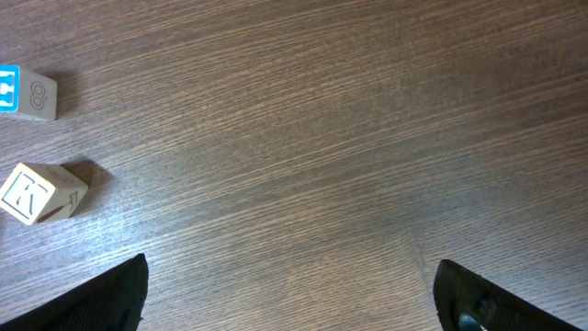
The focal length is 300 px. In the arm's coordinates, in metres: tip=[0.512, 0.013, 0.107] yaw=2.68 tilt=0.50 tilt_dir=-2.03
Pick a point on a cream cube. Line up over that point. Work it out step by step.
Cream cube: pixel (43, 191)
Going straight down, the gripper lands at: (291, 226)
Error right in the picture ≈ -0.156 m
Error up in the picture ≈ 0.023 m
Picture right, in the arm's axes = (cos(yaw), sin(yaw)) = (cos(2.68), sin(2.68)) = (-0.895, 0.445)
Picture up, in the arm's axes = (-sin(yaw), cos(yaw)) = (-0.445, -0.895)
Move = error right * picture right + error up * picture up = -0.156 * (-0.895, 0.445) + 0.023 * (-0.445, -0.895) = (0.129, -0.090) m
Goal = tip + move = (0.512, 0.013) + (0.129, -0.090) = (0.641, -0.077) m
Distance to move = sqrt(0.129^2 + (-0.090)^2) = 0.157 m
Lined up to begin with (within 0.02 m)? 0.157 >= 0.02, so no
